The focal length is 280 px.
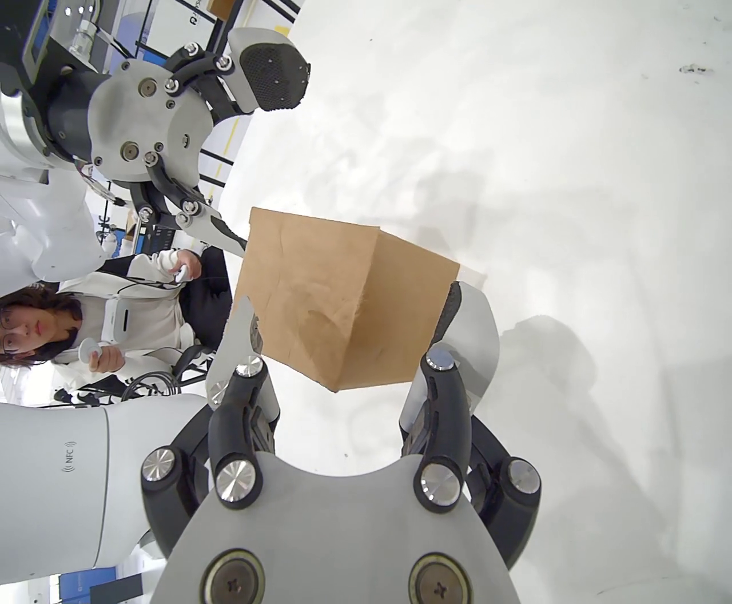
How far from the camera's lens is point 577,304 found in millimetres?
123

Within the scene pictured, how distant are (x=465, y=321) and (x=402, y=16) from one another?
319 millimetres

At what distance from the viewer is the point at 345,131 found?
28.9cm

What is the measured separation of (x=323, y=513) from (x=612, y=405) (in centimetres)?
13.3

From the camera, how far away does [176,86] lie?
0.483 ft

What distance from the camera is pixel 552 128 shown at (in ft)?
0.455

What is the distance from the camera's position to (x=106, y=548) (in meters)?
0.310

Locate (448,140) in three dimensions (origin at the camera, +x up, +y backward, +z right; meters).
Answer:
(0.113, -0.190, 0.073)

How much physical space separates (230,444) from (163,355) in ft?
3.139

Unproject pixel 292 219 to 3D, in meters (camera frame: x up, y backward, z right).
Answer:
(0.040, -0.144, -0.029)

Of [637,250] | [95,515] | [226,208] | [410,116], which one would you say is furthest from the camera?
[226,208]

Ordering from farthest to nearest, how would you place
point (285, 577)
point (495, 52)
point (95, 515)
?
point (95, 515), point (495, 52), point (285, 577)

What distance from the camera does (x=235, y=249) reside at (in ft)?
0.545

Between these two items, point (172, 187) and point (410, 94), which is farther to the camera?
point (410, 94)

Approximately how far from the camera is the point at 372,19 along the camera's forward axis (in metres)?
0.275

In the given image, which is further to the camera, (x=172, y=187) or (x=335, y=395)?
(x=335, y=395)

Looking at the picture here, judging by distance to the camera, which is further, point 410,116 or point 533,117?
point 410,116

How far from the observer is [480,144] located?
0.561 ft

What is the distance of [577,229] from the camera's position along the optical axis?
0.414 feet

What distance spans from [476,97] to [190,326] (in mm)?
955

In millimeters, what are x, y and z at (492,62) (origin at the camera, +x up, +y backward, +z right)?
(157, -168, 99)

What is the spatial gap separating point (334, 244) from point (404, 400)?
126 millimetres

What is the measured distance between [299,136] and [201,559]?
16.65 inches
